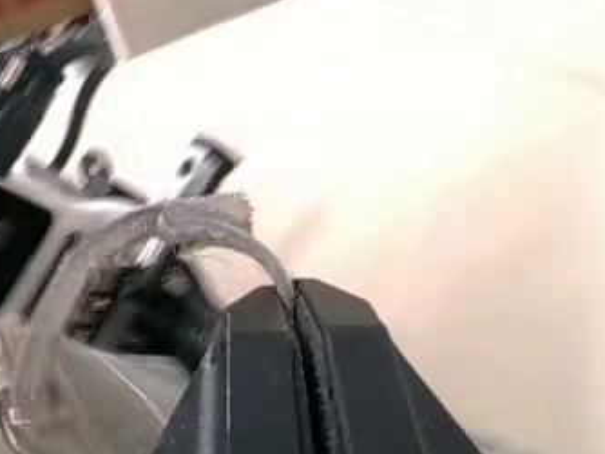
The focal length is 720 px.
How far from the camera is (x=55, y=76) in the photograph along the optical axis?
196 millimetres

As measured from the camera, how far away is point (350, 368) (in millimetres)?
72

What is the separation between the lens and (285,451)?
0.203 feet

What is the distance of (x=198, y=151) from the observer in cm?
22.7

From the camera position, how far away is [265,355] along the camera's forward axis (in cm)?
7.3

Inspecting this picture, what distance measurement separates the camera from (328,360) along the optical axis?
74 millimetres

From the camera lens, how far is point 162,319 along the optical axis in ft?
0.745

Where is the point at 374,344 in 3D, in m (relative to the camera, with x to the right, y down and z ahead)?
(0.007, 0.012, 0.076)

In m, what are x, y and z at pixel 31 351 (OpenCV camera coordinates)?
(-0.046, 0.021, 0.117)

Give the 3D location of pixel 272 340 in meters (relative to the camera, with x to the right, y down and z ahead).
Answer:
(-0.003, 0.012, 0.076)

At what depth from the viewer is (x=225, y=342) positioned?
7.5 cm

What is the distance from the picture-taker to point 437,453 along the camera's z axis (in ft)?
0.215
